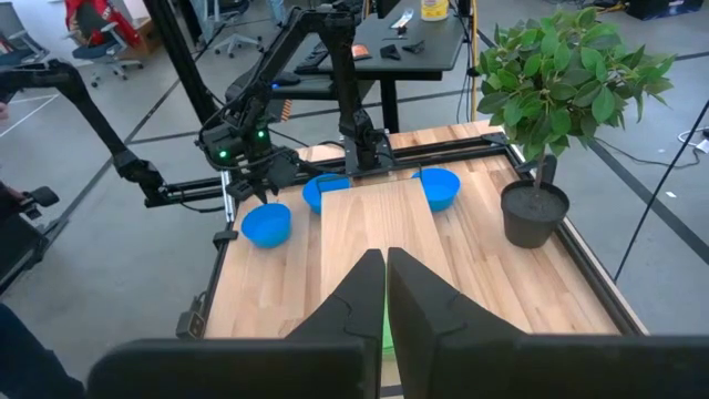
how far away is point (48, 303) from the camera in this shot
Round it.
191 cm
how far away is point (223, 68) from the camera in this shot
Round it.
392 cm
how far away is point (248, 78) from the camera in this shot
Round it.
67 cm
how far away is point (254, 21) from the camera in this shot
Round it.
464 cm
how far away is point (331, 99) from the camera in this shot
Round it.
129 cm
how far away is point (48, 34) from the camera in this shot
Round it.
427 cm
